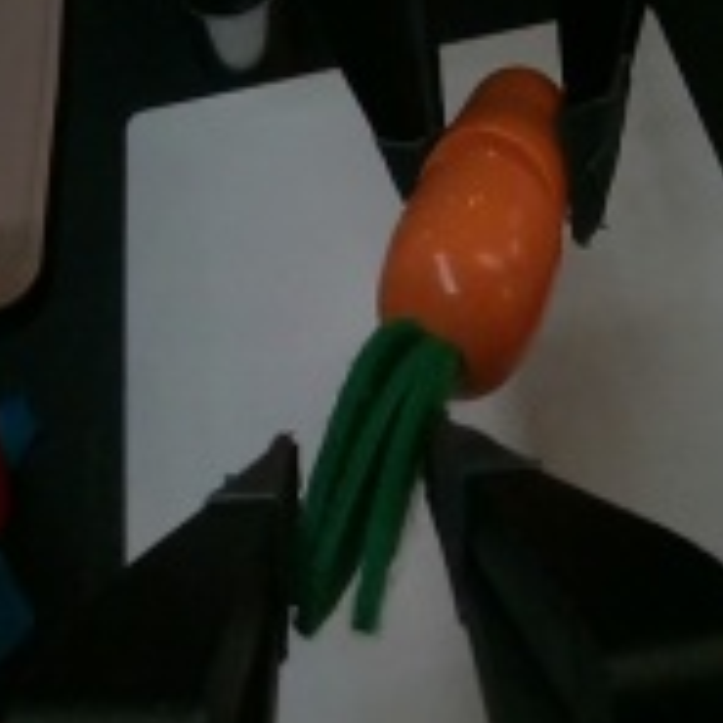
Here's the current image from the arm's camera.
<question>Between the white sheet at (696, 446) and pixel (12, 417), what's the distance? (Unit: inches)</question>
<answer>11.0 inches</answer>
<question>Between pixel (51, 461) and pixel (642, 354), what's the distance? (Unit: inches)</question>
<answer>9.9 inches</answer>
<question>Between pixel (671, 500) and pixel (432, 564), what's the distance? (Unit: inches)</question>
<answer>3.7 inches</answer>
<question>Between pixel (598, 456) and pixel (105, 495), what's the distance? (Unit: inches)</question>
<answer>7.9 inches</answer>
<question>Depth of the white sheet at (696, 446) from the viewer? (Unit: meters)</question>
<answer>0.306 meters</answer>
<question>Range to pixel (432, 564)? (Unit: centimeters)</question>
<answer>29.3 centimeters</answer>
